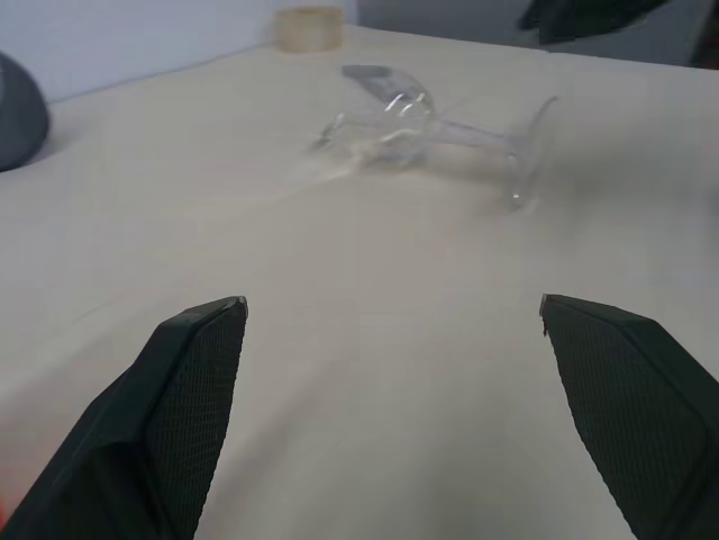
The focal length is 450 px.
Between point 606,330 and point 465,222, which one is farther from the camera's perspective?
point 465,222

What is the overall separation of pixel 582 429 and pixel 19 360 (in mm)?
247

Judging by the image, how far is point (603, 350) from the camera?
3.06 inches

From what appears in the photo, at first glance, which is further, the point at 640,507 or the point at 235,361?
the point at 235,361

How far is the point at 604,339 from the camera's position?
0.254 feet

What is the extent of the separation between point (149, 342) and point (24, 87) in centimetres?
42.1

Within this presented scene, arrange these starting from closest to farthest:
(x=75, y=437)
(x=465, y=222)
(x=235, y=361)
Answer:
(x=75, y=437)
(x=235, y=361)
(x=465, y=222)

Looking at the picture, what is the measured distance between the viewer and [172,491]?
0.064 metres

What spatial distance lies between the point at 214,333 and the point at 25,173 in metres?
0.402

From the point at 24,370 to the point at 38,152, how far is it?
0.286m

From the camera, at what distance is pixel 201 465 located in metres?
0.074

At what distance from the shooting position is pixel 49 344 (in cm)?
22.0

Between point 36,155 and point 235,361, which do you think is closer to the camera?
point 235,361

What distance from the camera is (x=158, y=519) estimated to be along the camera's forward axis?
0.062 meters

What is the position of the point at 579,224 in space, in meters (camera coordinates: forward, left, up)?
(0.291, -0.146, 0.031)

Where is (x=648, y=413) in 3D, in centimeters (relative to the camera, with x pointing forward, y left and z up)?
(6.6, -4.4, -2.2)

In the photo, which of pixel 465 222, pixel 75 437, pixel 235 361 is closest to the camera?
pixel 75 437

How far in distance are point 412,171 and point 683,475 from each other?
0.304 metres

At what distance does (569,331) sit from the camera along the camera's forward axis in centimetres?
9.0

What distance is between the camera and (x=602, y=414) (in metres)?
0.078

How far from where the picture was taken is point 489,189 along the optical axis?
32.2 centimetres

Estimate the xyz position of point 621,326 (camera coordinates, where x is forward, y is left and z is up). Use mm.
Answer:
(74, -45, -9)
